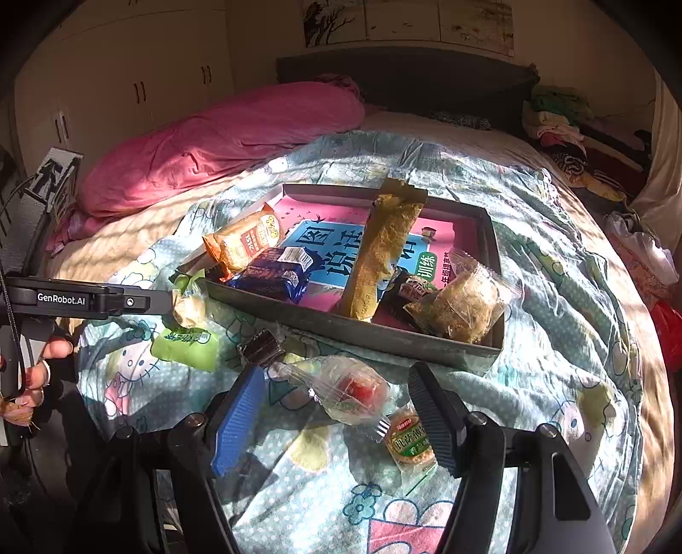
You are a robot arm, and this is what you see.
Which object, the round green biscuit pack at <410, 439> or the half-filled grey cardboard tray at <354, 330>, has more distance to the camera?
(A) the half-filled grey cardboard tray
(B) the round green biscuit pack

(A) the half-filled grey cardboard tray

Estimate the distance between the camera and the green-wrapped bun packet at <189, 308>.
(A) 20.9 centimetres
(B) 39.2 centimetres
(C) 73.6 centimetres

(A) 20.9 centimetres

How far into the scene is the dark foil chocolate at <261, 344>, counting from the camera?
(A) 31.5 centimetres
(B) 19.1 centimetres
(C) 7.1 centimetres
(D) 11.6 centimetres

(B) 19.1 centimetres

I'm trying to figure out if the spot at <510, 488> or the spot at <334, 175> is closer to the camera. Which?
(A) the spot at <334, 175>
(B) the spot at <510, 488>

(B) the spot at <510, 488>

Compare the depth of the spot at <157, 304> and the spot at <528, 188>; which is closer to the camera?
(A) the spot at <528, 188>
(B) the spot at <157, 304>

(B) the spot at <157, 304>

